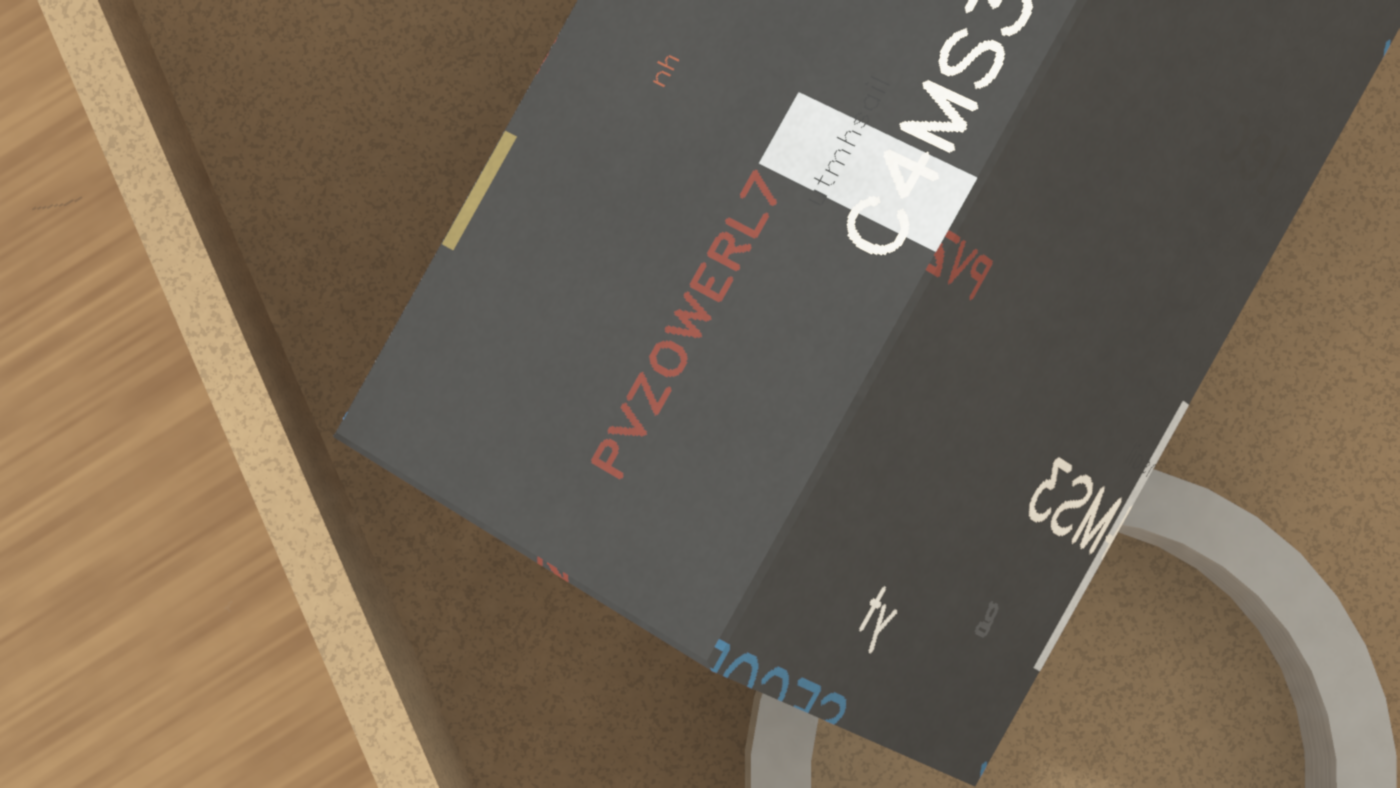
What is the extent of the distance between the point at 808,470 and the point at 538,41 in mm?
133

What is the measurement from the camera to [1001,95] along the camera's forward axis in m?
0.432

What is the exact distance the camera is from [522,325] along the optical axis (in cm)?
45.9

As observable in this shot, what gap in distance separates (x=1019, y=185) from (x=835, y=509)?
0.046 metres

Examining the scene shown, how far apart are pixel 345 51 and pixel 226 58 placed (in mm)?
18

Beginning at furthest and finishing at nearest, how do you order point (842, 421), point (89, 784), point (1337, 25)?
point (89, 784), point (1337, 25), point (842, 421)

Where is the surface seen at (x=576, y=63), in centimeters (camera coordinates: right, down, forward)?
(-1.6, -4.3, 46.7)

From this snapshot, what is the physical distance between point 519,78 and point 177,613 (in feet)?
0.315

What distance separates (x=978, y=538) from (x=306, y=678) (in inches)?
4.87

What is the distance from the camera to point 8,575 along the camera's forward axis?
53.8 centimetres

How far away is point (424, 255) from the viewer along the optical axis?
540 millimetres

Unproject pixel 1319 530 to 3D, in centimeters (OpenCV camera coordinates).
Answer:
(9.4, 2.1, 54.0)

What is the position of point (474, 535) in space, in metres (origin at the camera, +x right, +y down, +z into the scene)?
(-0.034, 0.021, 0.537)

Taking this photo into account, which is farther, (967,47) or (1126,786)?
(1126,786)

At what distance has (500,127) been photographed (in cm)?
54.1

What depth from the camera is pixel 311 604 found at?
46.4cm

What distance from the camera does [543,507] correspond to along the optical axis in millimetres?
449

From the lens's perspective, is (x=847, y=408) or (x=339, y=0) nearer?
(x=847, y=408)

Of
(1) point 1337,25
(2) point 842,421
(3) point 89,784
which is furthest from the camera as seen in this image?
(3) point 89,784

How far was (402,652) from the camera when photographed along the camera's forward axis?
507mm

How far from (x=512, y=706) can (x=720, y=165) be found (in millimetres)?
118

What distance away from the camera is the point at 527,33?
54.2cm
